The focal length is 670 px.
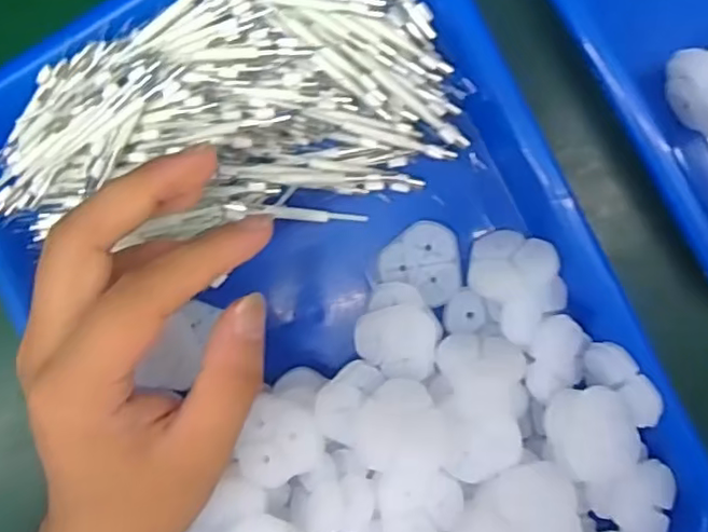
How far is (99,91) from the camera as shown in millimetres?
290

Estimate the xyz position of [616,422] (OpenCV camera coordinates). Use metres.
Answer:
(0.108, 0.064, 0.282)

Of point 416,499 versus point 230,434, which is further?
point 416,499

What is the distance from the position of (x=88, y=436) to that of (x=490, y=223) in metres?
0.188

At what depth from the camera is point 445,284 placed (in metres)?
0.304

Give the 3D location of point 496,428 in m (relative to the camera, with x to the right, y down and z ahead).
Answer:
(0.058, 0.067, 0.279)

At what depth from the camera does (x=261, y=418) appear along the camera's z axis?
11.20 inches

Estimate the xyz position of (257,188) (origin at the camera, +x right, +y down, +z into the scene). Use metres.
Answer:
(-0.045, -0.036, 0.303)

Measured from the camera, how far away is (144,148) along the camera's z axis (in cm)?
29.2

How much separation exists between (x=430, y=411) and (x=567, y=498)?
65mm

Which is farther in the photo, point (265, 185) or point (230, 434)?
point (265, 185)

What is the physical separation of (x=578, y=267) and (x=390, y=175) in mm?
90

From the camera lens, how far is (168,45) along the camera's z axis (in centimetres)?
29.1

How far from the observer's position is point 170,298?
21.7 centimetres

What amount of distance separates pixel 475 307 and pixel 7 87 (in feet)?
0.792

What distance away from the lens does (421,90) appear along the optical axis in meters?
0.292

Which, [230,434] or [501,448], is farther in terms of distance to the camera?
[501,448]

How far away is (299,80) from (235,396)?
0.140m

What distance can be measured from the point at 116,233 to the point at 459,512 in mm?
181

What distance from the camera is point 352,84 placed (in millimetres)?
287

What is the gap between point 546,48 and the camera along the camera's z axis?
1.039 ft
